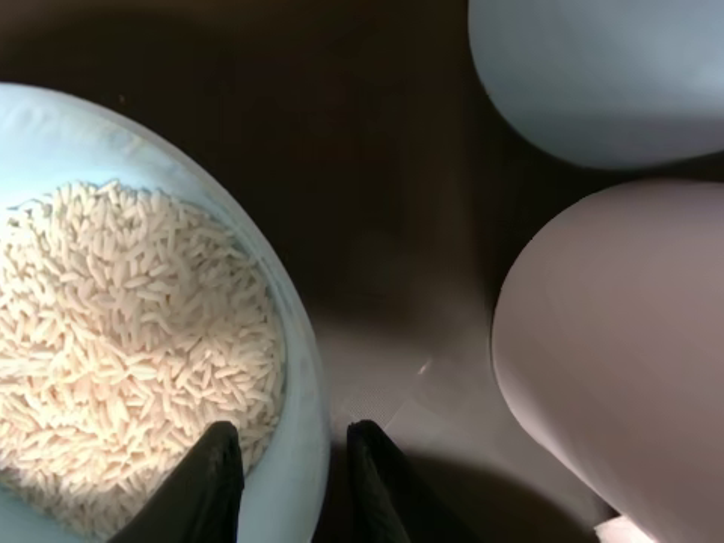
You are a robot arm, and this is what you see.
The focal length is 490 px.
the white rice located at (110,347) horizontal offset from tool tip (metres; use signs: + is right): -0.046
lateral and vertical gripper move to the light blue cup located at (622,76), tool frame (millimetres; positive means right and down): [55, -66]
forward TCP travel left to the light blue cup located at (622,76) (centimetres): 1.5
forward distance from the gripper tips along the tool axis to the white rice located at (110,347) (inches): 1.3
